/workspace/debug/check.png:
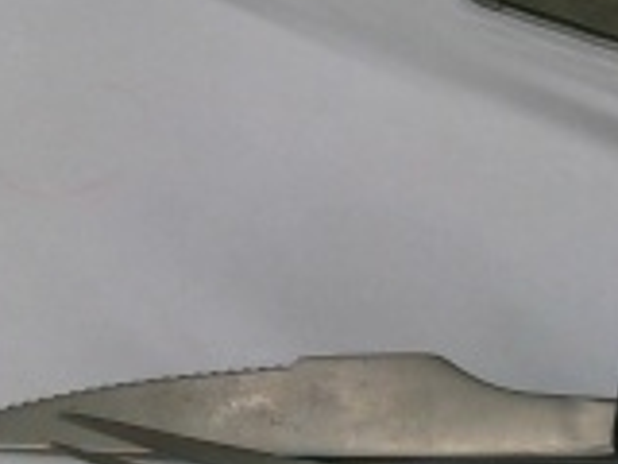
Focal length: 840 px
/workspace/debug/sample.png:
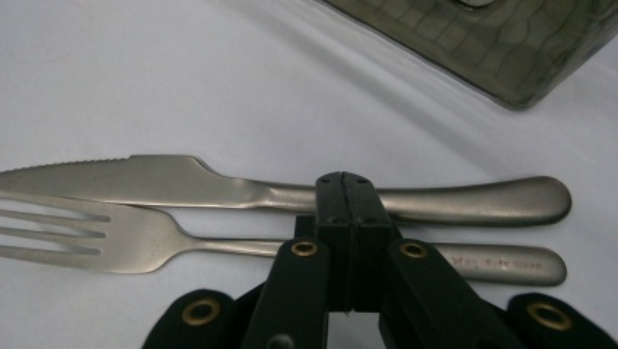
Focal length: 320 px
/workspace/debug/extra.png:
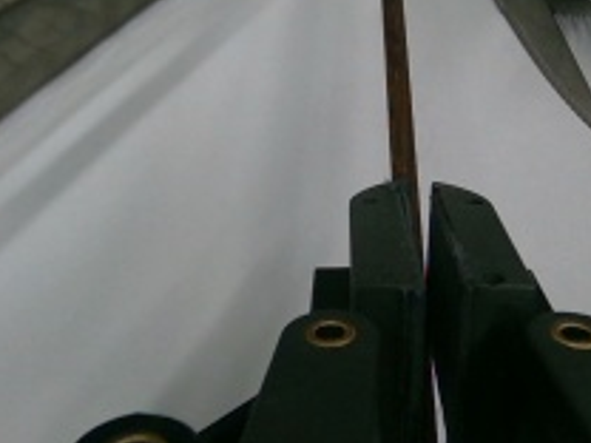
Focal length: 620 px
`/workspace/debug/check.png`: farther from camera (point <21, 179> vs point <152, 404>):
point <21, 179>
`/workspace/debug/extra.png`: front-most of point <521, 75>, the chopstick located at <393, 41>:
the chopstick located at <393, 41>
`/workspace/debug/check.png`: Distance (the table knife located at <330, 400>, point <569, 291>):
5.0 centimetres
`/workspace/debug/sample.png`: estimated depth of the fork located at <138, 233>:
11.2 centimetres
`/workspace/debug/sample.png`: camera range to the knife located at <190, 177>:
12.0 centimetres
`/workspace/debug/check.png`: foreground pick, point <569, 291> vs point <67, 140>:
point <569, 291>
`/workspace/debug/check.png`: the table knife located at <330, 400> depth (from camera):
15.0 centimetres
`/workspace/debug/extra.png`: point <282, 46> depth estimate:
21.7 centimetres
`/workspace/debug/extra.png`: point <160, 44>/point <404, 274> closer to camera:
point <404, 274>
